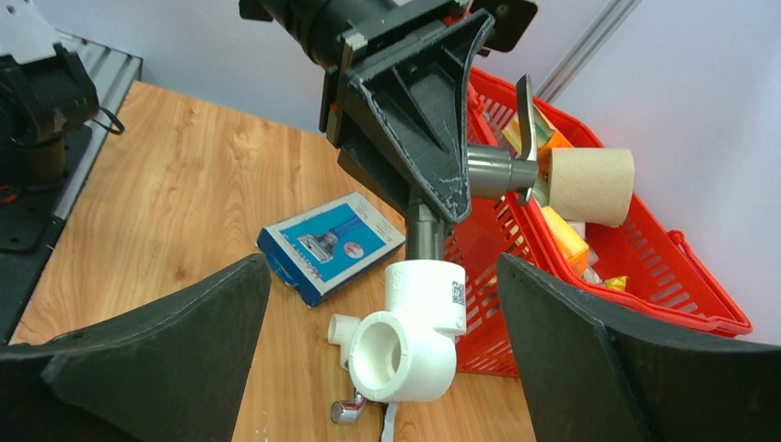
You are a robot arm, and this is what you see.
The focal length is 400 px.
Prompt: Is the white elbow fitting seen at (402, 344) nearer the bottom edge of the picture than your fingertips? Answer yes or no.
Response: Yes

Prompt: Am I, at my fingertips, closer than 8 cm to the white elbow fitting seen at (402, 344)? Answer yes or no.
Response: Yes

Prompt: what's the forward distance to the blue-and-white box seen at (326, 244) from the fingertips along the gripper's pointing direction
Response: 22.5 cm

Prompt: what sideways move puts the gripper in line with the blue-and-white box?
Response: Left 7.4 cm

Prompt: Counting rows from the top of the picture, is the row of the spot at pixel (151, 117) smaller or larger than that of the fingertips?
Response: Smaller

